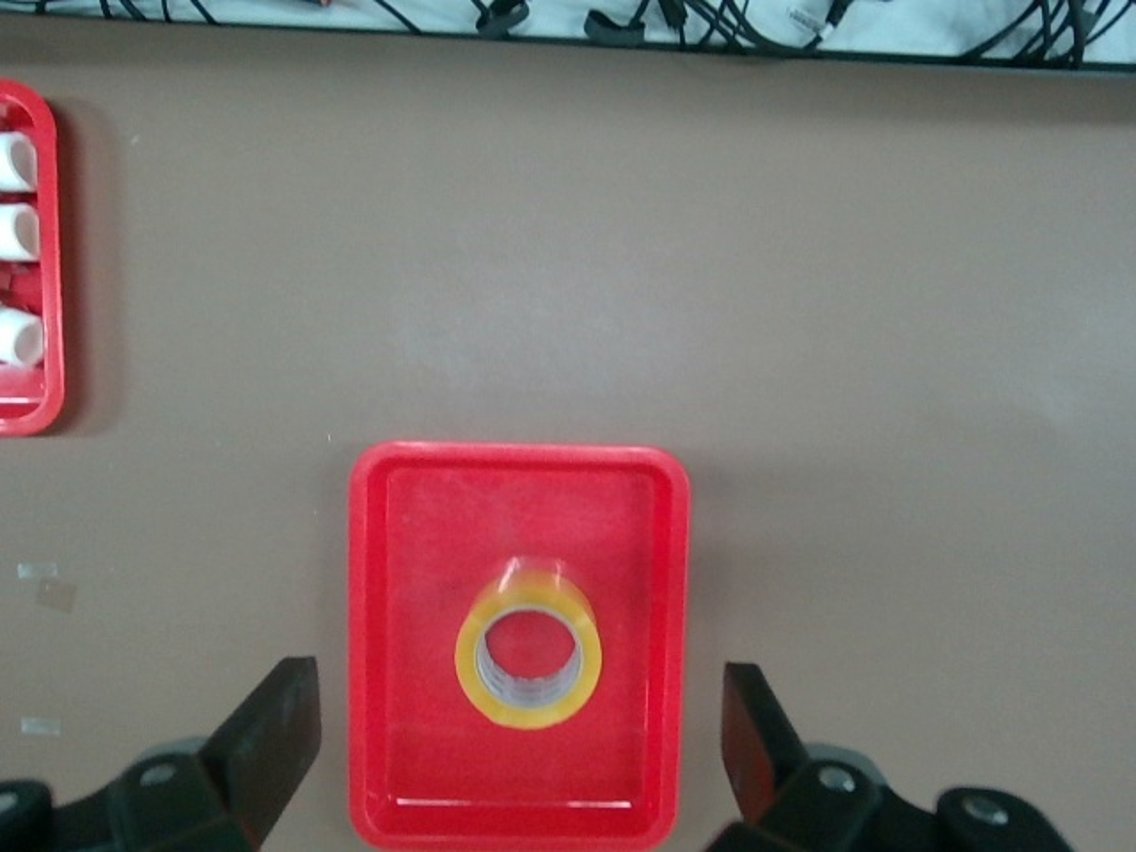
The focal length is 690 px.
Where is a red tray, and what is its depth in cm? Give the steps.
Location: (448, 515)
Edges: (350, 644), (680, 651)
Apparent size = sqrt((680 - 350)**2 + (651 - 644)**2) = 330 px
Real size ~ 26.1 cm
Depth = focal length * real size / apparent size = 690 * 26.1 / 330 = 54.6 cm
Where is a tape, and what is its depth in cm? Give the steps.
Location: (515, 702)
Edges: (528, 570), (528, 728)
Apparent size = 728 - 570 = 158 px
Real size ~ 11.9 cm
Depth = focal length * real size / apparent size = 690 * 11.9 / 158 = 52.0 cm
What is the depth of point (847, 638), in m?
0.577
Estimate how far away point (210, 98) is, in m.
0.541
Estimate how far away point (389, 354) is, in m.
0.556
